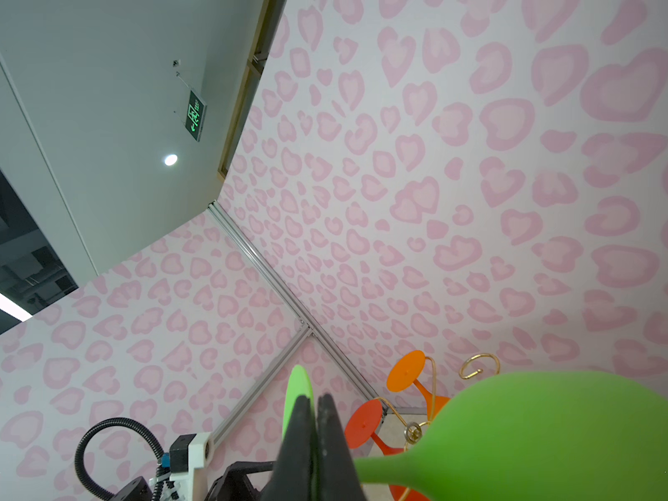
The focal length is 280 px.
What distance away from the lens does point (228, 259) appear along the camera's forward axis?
38.45 inches

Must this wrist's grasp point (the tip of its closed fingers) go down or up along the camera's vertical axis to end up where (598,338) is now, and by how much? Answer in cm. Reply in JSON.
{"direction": "down", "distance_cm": 9.2}

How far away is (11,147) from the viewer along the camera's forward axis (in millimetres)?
1372

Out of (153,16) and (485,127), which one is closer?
(485,127)

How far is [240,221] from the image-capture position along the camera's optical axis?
99.1cm

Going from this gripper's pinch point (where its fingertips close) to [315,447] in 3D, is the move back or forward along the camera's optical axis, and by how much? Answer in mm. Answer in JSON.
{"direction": "back", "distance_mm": 19}

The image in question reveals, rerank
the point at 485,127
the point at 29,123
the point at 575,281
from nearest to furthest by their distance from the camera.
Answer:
the point at 485,127 → the point at 575,281 → the point at 29,123

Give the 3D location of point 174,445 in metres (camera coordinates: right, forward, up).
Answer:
(-0.205, 0.341, -0.234)

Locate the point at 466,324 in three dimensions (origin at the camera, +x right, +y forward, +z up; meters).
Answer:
(0.299, 0.667, -0.159)

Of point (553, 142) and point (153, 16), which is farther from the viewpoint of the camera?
point (153, 16)

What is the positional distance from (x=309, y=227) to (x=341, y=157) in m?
0.235

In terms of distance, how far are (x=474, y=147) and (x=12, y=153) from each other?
2.223m

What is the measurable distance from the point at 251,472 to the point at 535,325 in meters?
0.563

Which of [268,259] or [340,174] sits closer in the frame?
[340,174]

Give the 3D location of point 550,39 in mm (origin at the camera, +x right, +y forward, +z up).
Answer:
(271, 381, 251)

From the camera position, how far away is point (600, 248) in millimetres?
461

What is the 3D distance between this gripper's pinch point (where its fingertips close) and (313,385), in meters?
0.961

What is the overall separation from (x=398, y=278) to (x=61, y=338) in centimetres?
87.9

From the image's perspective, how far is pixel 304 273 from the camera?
0.931 metres

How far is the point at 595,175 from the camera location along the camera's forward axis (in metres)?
0.422

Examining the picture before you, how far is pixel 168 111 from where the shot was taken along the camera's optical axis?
1.958 metres

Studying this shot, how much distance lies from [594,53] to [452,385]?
2.323 ft

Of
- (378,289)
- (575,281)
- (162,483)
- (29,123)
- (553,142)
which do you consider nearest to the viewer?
(162,483)

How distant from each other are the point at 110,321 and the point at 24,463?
1.033 ft

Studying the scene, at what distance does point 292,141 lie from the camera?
0.696m

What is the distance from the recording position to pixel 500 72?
42.4 cm

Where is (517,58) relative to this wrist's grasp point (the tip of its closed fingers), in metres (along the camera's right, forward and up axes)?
(0.257, 0.313, 0.297)
